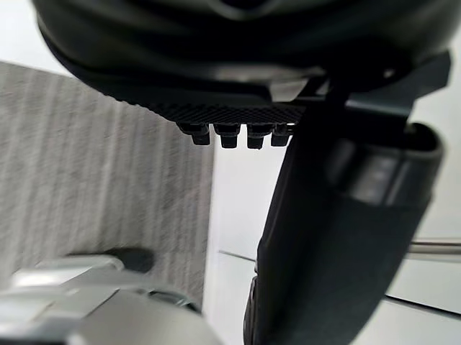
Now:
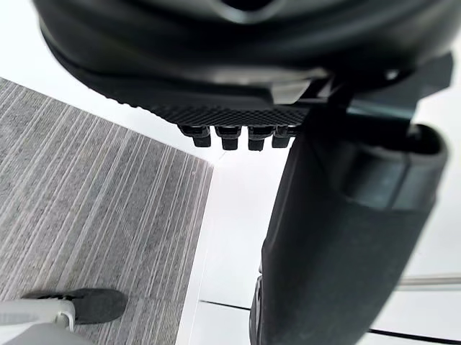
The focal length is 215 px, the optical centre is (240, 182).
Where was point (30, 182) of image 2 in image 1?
[40, 158]
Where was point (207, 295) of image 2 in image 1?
[226, 246]
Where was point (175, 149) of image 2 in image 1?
hidden
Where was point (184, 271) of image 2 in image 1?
[202, 225]
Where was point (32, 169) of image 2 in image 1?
[38, 146]
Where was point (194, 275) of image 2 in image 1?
[212, 228]
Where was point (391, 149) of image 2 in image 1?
on the gripper
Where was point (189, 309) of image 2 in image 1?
[211, 257]
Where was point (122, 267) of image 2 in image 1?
[144, 226]
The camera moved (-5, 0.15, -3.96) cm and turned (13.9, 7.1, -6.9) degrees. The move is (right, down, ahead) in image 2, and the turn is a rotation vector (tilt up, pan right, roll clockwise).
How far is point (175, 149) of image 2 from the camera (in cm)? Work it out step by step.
In image 1: hidden, so can't triangulate
Depth: about 70.6 cm
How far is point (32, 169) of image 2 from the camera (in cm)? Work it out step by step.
In image 1: (38, 146)
Lens distortion: small
With the camera's turn undone = (38, 146) rotated by (-13.9, -7.1, 6.9) degrees = (-9, 169)
Shift in x = -9 - 32 = -41 px
Pixels from centre = -9 - 240 = -249 px
Depth = (focal length * move right - pixels from centre * move ahead) / shift = (215 * (-5) - (-249) * (-3.96)) / (-41) = (-1075 - 986.04) / (-41) = -2061.04 / (-41) = 50.3 cm
